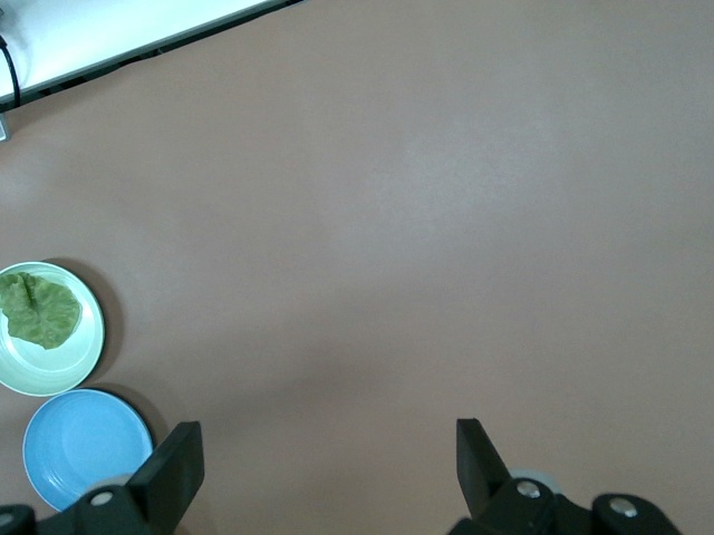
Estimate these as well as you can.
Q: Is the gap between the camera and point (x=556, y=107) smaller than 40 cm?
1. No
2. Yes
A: 1. No
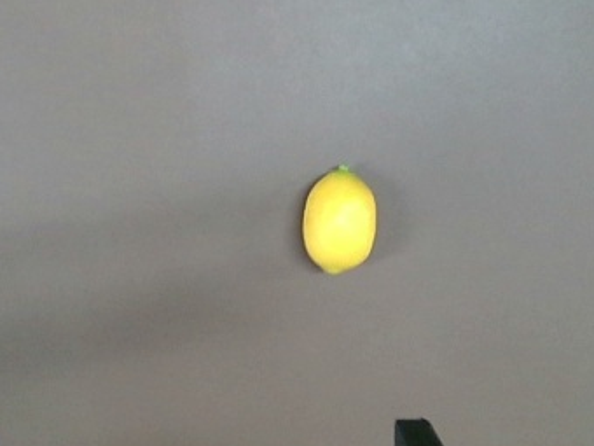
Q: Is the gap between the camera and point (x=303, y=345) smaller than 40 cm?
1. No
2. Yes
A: 1. No
